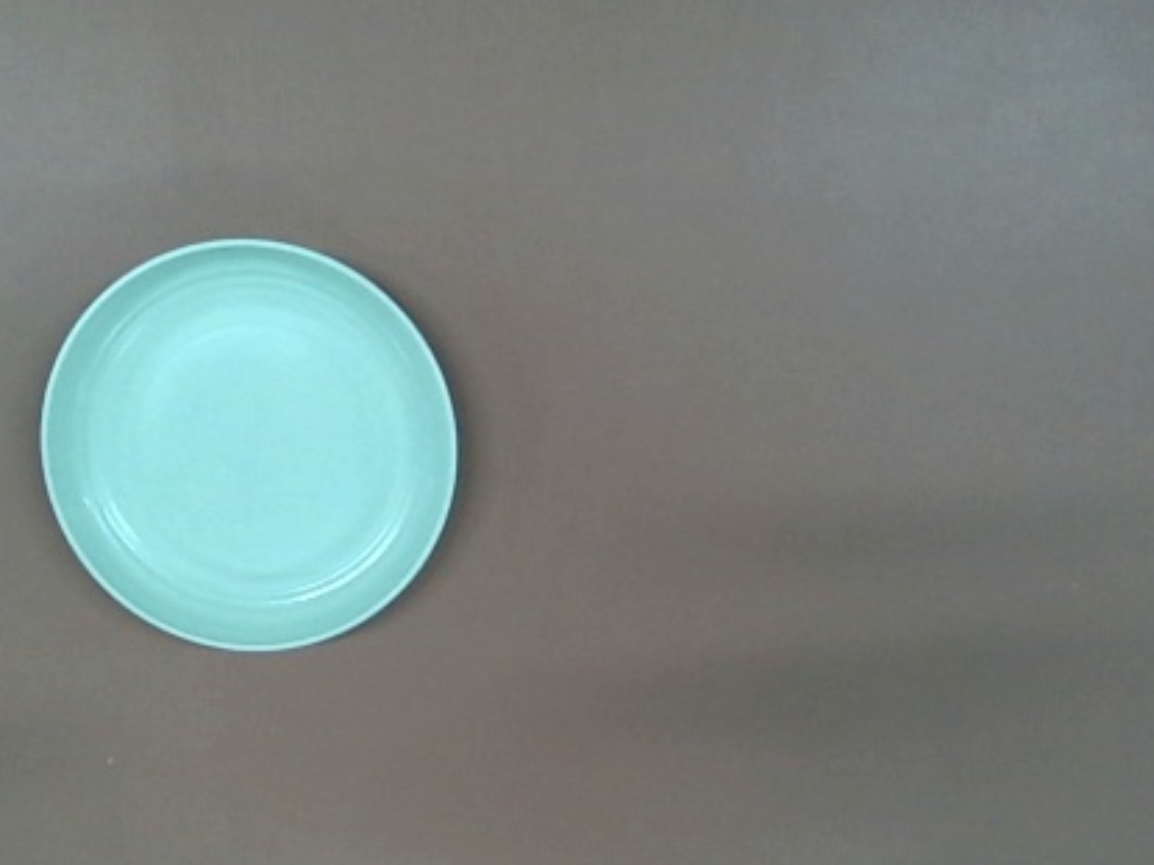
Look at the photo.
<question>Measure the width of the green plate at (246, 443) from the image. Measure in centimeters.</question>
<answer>20.0 cm</answer>
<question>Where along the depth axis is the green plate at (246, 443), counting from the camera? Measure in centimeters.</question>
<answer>53.4 cm</answer>
